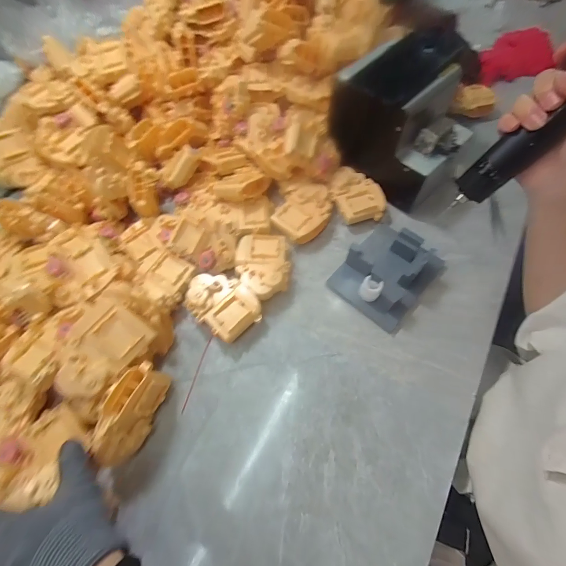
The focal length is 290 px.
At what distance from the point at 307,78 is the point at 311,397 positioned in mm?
481

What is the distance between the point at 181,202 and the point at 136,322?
0.218 m

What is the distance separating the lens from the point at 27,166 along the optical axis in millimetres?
504

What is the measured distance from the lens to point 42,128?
0.458 m

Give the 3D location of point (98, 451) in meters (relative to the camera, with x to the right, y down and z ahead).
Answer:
(-0.180, 0.164, 0.281)

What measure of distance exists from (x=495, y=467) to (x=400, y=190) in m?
0.363

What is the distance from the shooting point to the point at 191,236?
403 mm

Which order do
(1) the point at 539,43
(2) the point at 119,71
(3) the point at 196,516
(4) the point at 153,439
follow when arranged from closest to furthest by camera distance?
(3) the point at 196,516 < (4) the point at 153,439 < (2) the point at 119,71 < (1) the point at 539,43

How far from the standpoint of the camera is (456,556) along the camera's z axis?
314mm

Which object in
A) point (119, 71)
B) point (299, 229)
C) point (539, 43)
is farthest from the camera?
point (539, 43)

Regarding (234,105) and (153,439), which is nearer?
(153,439)

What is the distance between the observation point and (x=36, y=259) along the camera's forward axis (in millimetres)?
420

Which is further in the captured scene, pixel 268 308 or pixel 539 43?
pixel 539 43

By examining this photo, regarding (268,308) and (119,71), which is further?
(119,71)

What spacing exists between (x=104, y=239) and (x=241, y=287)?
0.220m

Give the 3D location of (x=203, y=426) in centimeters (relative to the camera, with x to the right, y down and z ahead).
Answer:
(-9.4, 17.1, 34.3)

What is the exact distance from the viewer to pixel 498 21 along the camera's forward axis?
676 millimetres

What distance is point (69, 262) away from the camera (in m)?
0.375

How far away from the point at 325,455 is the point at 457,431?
150mm

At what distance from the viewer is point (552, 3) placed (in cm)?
70.1

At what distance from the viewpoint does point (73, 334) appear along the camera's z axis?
30.8 cm

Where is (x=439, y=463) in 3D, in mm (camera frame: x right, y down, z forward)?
(167, 193, 308)

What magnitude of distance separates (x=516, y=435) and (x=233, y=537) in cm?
29.0
